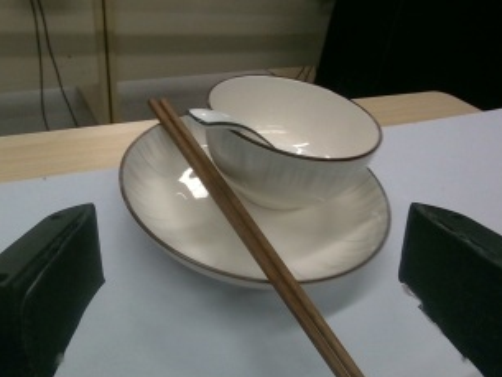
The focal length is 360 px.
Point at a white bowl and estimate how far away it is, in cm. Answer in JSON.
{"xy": [321, 130], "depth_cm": 26.7}
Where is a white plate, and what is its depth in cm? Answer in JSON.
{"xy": [328, 236], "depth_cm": 24.2}
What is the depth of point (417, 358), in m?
0.19
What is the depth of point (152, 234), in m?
0.19
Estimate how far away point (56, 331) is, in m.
0.07
